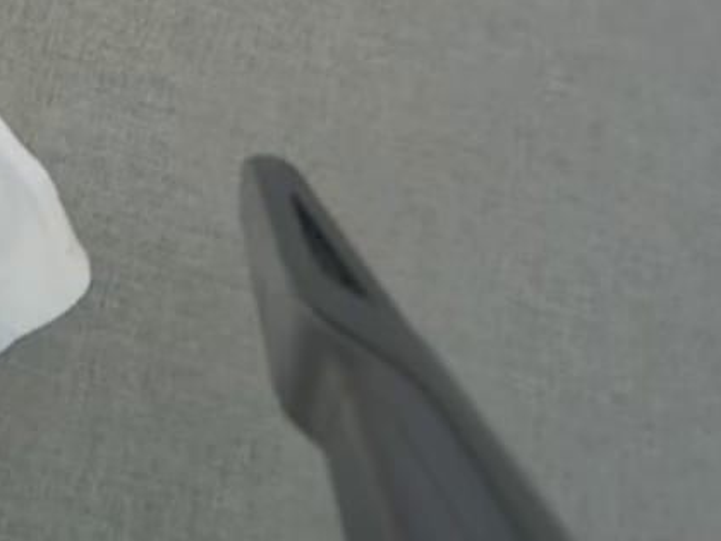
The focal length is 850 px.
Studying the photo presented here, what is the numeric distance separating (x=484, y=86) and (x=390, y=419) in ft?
0.645

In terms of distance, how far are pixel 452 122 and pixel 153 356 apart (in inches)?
4.33

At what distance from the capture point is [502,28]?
270 mm

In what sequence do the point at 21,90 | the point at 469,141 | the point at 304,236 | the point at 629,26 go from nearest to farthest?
the point at 304,236, the point at 21,90, the point at 469,141, the point at 629,26

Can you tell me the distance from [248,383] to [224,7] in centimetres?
9.9

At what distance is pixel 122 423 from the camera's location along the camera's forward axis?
0.195 meters

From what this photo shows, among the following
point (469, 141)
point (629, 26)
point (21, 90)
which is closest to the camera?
point (21, 90)

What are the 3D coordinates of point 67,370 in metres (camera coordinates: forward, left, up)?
(0.190, 0.065, -0.024)

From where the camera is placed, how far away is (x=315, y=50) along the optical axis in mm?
235

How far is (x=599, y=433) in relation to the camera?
261 millimetres

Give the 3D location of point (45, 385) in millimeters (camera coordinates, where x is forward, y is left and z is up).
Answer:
(187, 70, -28)

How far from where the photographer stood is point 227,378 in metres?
0.209

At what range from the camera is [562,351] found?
25.9 cm

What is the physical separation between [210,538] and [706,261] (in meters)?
0.172

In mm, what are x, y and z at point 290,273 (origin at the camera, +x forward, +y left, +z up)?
(91, 7, 0)

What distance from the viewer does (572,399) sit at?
258mm

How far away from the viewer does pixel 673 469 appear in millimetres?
272

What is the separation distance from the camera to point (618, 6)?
296 mm

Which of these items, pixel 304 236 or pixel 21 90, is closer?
pixel 304 236

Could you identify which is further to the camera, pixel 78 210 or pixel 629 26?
pixel 629 26

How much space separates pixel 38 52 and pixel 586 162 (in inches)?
6.42

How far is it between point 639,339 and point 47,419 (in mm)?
167
